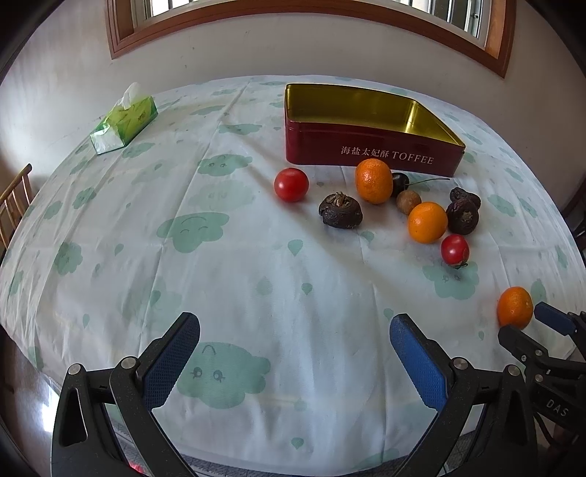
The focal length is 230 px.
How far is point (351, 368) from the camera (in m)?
0.124
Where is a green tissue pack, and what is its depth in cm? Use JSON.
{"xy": [131, 115], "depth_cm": 28.7}
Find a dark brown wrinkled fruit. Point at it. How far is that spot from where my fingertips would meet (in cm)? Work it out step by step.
Where the fingertips would meet: at (294, 307), depth ≈ 13.1 cm
Dark brown wrinkled fruit: at (340, 211), depth ≈ 17.6 cm
Ahead = object depth - fingertip depth = 17.6 - 13.1 = 4.5 cm
Right of the fingertips ≈ 3.7 cm
Down from the fingertips ≈ -6.4 cm
Distance = sqrt(ahead^2 + right^2 + down^2) = sqrt(4.5^2 + 3.7^2 + (-6.4)^2) = 8.7 cm
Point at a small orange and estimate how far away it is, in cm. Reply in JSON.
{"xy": [373, 176], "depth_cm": 17.7}
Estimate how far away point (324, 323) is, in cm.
14.1
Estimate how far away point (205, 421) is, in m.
0.102
